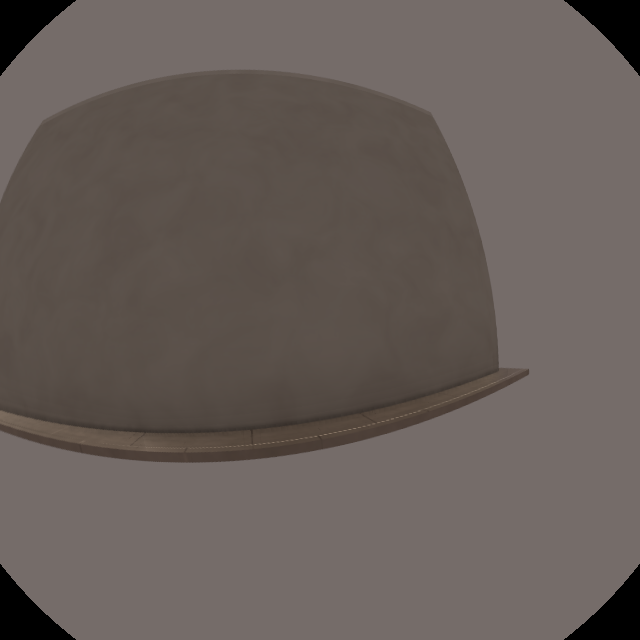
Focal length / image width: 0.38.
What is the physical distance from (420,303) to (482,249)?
3.275 ft

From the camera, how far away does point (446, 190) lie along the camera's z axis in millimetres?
1724

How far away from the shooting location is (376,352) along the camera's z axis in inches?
53.40

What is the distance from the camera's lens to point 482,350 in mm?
1633

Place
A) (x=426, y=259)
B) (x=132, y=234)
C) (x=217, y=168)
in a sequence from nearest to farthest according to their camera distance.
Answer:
(x=132, y=234) → (x=217, y=168) → (x=426, y=259)

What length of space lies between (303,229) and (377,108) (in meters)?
1.68

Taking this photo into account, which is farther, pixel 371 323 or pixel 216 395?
pixel 371 323

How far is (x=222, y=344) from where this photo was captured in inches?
44.49

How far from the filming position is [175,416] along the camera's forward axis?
101.8cm

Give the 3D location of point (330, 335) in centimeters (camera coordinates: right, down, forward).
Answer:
(5.6, 8.3, 129.0)

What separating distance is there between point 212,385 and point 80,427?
0.95 meters

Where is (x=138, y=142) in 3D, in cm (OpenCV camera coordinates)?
(-129.0, -126.1, 104.1)

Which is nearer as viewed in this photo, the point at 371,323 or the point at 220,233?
the point at 220,233

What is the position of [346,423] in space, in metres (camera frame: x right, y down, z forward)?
(0.134, 0.524, 1.146)

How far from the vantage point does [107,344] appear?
0.94 metres

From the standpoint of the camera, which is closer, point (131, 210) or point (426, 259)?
point (131, 210)

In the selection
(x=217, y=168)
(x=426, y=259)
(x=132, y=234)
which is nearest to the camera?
(x=132, y=234)

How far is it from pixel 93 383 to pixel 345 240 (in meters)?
1.69

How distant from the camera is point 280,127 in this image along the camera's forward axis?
4.413ft

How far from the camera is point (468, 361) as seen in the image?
157.3cm

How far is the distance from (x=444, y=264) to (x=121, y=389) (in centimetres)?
220.7

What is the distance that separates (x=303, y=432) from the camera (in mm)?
1067

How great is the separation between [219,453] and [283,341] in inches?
24.68
